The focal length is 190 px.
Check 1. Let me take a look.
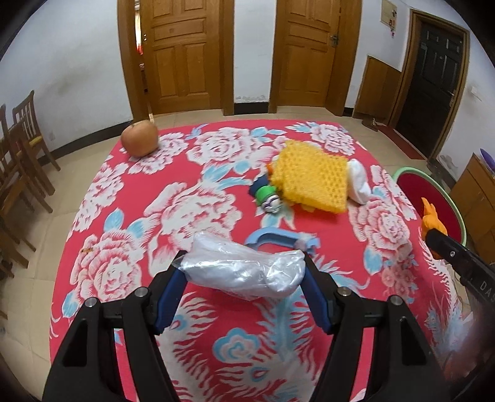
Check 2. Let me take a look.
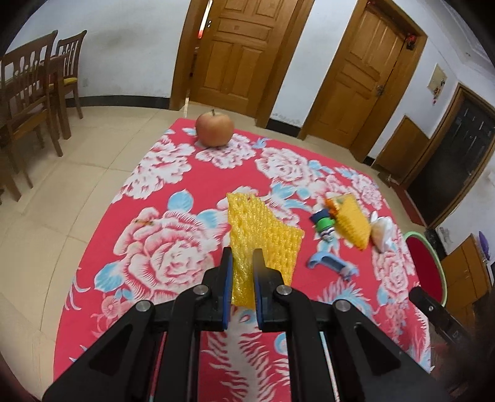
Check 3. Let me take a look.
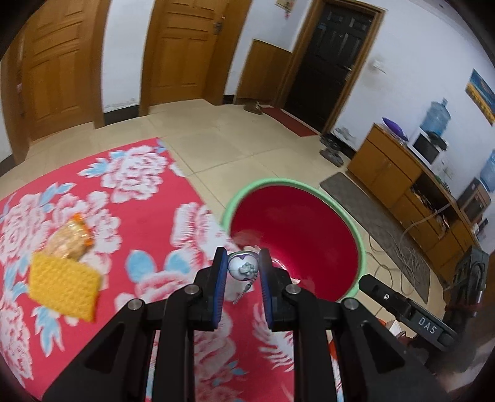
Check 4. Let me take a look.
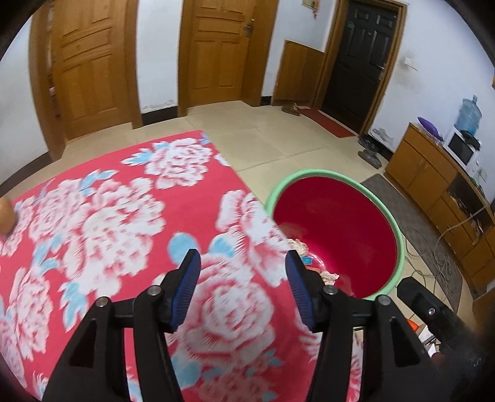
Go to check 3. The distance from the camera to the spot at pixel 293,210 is 39.0 cm.
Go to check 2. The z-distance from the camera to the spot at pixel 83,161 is 91.0 cm.
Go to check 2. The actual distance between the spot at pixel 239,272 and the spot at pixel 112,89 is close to 220.3 cm.
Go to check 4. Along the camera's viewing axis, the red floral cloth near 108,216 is 19.9 cm out.
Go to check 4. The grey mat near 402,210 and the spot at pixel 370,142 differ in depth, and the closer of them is the grey mat near 402,210.
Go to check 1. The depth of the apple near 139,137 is 26.7 cm.
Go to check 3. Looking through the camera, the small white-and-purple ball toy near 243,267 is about 11.2 cm away.
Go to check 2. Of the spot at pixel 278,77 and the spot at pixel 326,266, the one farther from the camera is the spot at pixel 278,77.
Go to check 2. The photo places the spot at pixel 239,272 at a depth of 11.5 cm.
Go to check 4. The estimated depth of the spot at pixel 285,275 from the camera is 18.5 cm.
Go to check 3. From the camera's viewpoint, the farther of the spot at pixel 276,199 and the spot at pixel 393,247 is the spot at pixel 393,247.
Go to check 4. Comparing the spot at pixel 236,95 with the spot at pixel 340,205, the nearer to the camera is the spot at pixel 340,205.
